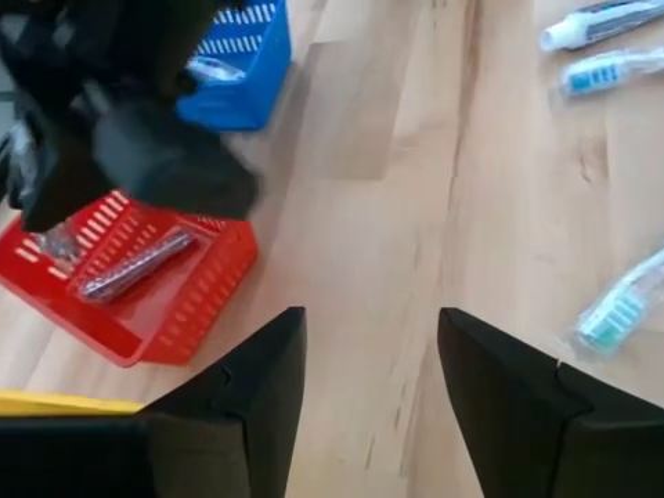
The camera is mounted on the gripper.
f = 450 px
The distance between the lens and the point at 624,262 is 0.241 m.
From the viewpoint of this photo, the point at 493,26 is 0.359 m away.
From the viewpoint of this photo, the red basket near 186,298 is 0.239 m away.
The camera is separated from the point at 383,328 by 0.256 m.
From the viewpoint of this photo, the point at 511,76 is 0.328 m away.
The camera is separated from the point at 68,40 by 0.171 m.
Measured from the camera, the point at 245,389 is 0.067 m away.
